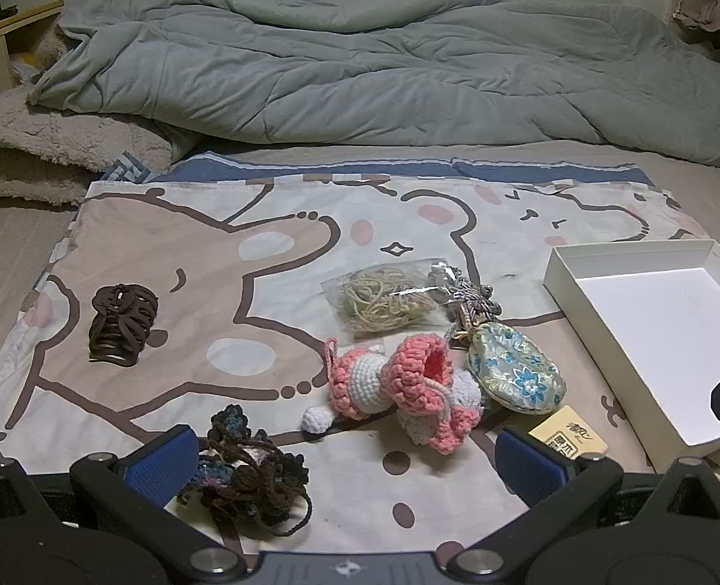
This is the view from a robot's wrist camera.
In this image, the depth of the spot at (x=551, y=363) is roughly 0.365m.
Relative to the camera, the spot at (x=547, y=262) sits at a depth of 0.526m.
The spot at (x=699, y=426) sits 0.339m from the camera.
